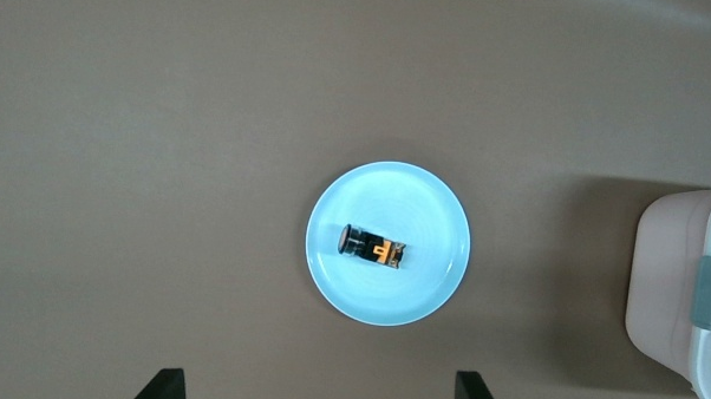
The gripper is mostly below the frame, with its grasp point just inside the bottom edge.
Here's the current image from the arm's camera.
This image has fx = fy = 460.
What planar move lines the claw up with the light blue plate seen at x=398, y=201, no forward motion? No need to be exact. right by 0.07 m and up by 0.06 m
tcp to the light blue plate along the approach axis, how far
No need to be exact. about 0.37 m
